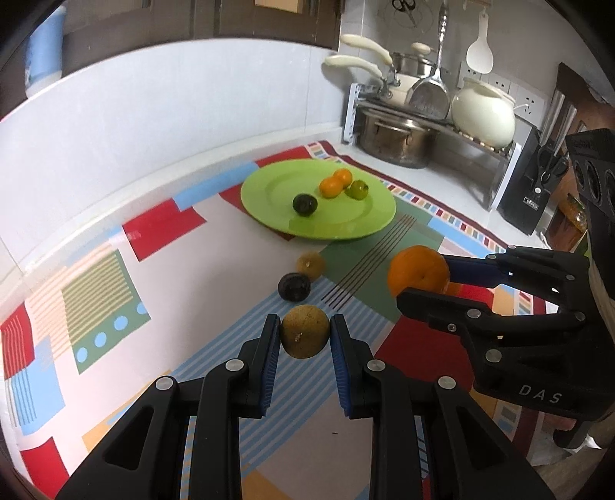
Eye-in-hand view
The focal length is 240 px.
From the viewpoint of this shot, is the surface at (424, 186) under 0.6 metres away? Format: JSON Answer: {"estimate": true}
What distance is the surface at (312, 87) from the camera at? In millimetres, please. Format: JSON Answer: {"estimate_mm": 400}
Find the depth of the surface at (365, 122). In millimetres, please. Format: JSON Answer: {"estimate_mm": 473}
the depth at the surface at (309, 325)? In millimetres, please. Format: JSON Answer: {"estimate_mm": 110}
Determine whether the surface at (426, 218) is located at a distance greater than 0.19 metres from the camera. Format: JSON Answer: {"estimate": true}
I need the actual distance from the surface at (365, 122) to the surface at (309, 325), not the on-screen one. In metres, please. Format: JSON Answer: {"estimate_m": 0.525}
